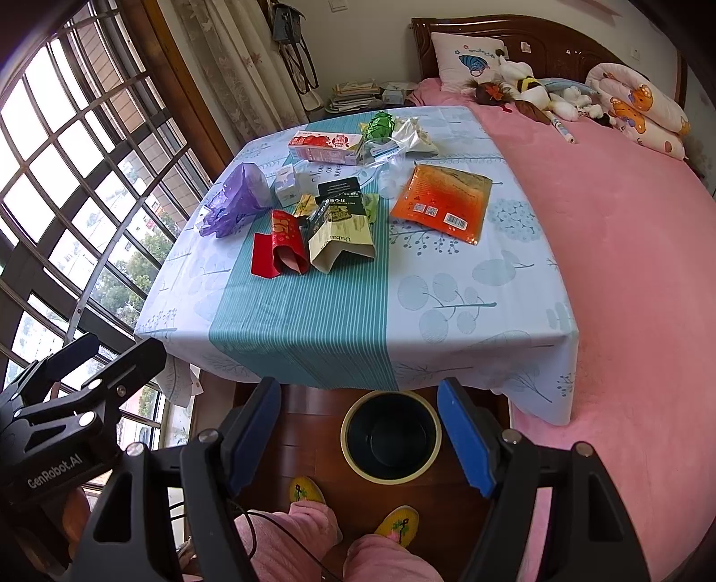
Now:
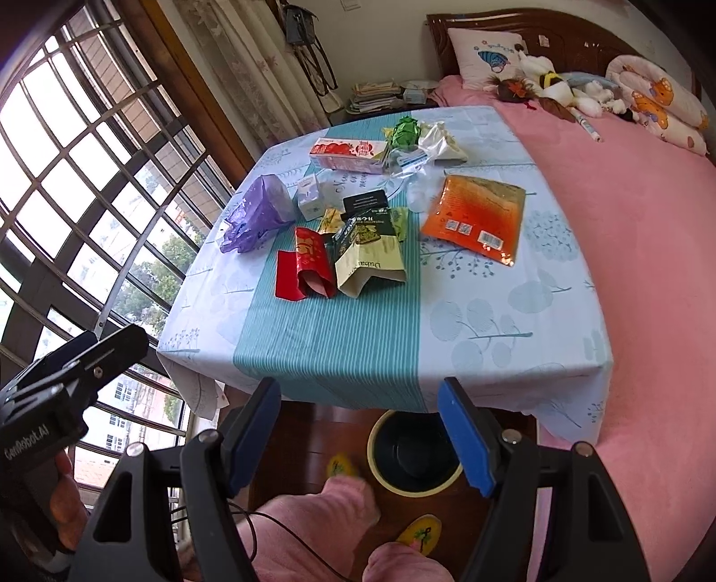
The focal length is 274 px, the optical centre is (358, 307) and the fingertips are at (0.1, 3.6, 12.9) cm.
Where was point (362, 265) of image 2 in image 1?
[333, 239]
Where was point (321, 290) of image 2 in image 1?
[295, 266]
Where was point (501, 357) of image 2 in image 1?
[466, 324]
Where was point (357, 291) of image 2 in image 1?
[329, 266]
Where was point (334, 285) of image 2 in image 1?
[307, 261]
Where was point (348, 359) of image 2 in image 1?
[319, 330]
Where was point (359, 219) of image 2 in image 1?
[332, 200]
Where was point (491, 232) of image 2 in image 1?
[456, 214]
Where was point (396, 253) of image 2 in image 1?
[366, 231]
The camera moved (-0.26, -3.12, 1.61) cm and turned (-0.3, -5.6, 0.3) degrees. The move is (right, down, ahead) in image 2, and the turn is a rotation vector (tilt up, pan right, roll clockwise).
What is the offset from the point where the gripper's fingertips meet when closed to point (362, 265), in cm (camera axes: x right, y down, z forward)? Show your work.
Same point in image 1: (333, 239)
Lens distortion: too large to triangulate
Depth by eye ≈ 26.2 cm
Right of the camera = (x − centre x) × depth ÷ focal length = (362 − 358) × 26.2 ÷ 274 = 0.4 cm
Down from the camera = (y − centre y) × depth ÷ focal length = (265 − 307) × 26.2 ÷ 274 = -4.0 cm
Offset = (right, down, depth) − fingertips = (0.4, -4.0, 26.2) − (0.1, 3.6, 12.9) = (0.3, -7.6, 13.3) cm
Would the fingertips close on that exact spot? no
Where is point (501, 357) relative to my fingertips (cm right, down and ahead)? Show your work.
Same point in image 1: (466, 324)
Lens distortion: too large to triangulate
Depth by eye ≈ 22.9 cm
Right of the camera ≈ 13.4 cm
Down from the camera ≈ 4.6 cm
Offset = (right, down, depth) − fingertips = (13.4, 4.6, 22.9) − (0.1, 3.6, 12.9) = (13.3, 1.0, 10.0) cm
Would the fingertips close on that exact spot? no
